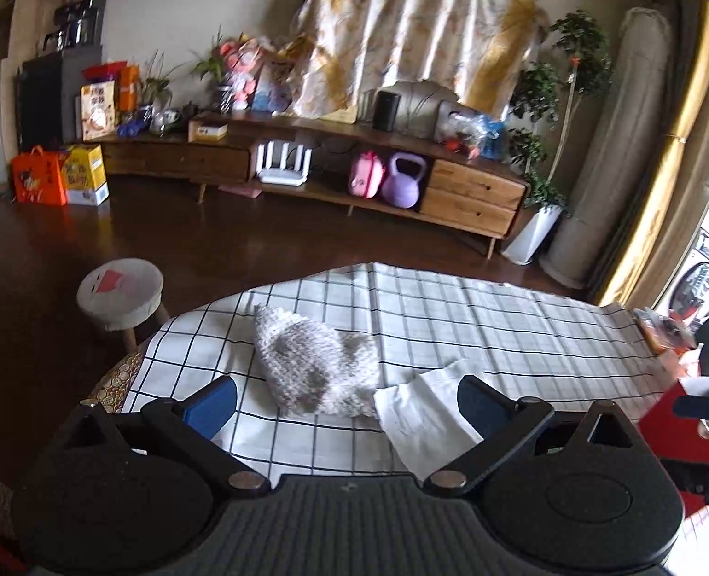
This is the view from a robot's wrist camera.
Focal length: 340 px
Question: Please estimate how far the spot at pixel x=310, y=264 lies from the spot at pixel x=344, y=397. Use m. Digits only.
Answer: 1.17

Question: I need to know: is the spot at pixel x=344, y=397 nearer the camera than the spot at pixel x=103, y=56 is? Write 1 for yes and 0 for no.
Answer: 1

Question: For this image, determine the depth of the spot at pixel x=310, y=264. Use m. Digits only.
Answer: 1.47

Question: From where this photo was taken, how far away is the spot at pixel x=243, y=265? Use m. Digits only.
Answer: 1.37

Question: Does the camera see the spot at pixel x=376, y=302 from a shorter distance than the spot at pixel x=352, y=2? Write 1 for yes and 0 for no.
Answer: 1

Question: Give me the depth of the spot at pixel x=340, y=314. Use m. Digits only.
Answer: 0.47

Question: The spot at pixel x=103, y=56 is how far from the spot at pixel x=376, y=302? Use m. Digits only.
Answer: 2.27

